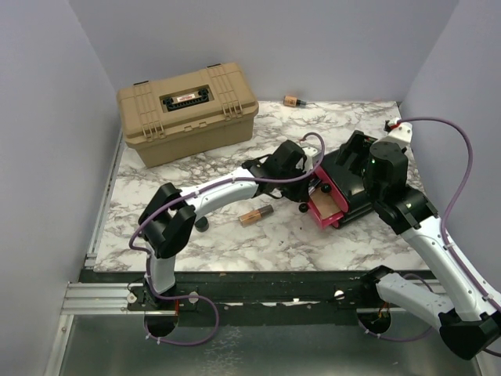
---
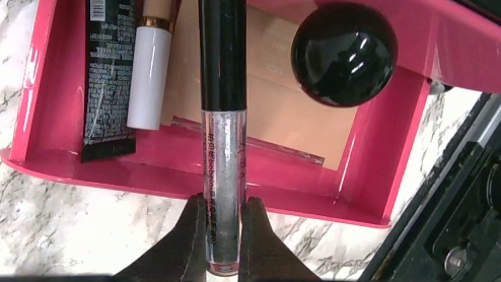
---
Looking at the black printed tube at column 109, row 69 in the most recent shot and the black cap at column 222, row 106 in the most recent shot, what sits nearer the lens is the black cap.
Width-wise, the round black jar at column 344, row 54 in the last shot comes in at 3.0 cm.
